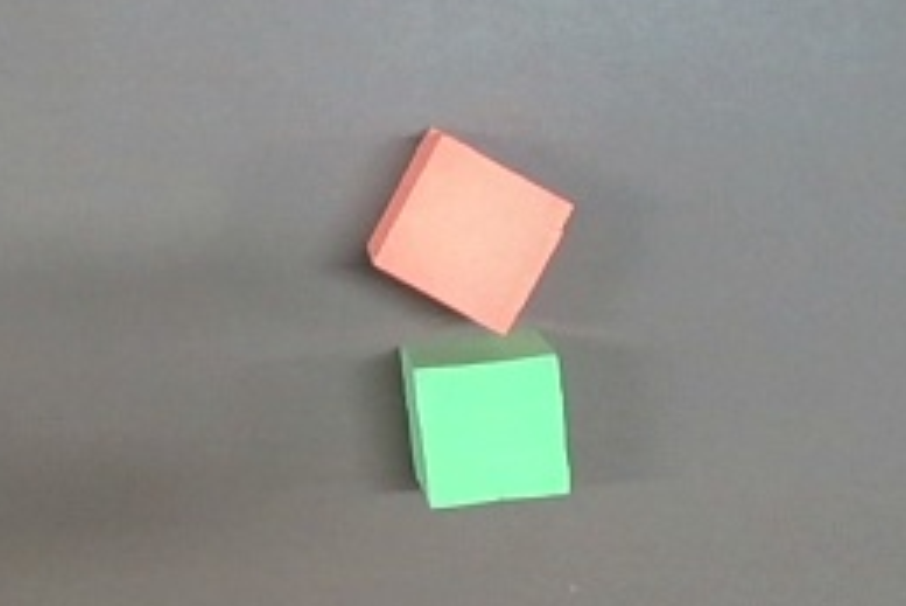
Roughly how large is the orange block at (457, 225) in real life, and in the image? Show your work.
Actual span ≈ 6.5 cm
Opposite edges: (397, 192), (541, 271)
Apparent span = √((541 − 397)² + (271 − 192)²) = 164 px
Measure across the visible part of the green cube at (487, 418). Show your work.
Actual span ≈ 6.2 cm
Opposite edges: (411, 427), (564, 410)
Apparent span = √((564 − 411)² + (427 − 410)²) = 154 px
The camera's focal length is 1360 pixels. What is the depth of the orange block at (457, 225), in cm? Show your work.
Depth = focal length × actual span ÷ apparent span = 1360 × 6.5 ÷ 164 = 53.9 cm
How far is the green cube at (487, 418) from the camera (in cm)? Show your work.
Depth = focal length × actual span ÷ apparent span = 1360 × 6.2 ÷ 154 = 54.8 cm
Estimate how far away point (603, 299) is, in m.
0.596
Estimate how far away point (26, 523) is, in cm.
63.0
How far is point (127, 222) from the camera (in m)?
0.599
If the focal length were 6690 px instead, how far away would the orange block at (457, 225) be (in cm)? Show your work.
Depth = focal length × actual span ÷ apparent span = 6690 × 6.5 ÷ 164 = 265.2 cm
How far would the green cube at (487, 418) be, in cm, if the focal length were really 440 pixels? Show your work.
Depth = focal length × actual span ÷ apparent span = 440 × 6.2 ÷ 154 = 17.7 cm
